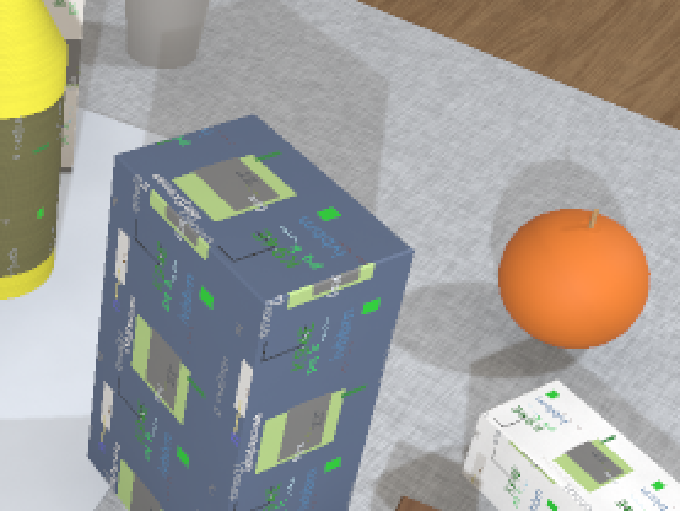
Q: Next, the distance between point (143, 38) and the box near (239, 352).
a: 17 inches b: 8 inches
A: a
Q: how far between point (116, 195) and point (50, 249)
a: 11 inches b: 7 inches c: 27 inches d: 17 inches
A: b
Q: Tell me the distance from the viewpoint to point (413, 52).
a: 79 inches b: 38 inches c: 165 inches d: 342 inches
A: b
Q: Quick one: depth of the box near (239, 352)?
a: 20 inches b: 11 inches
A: a
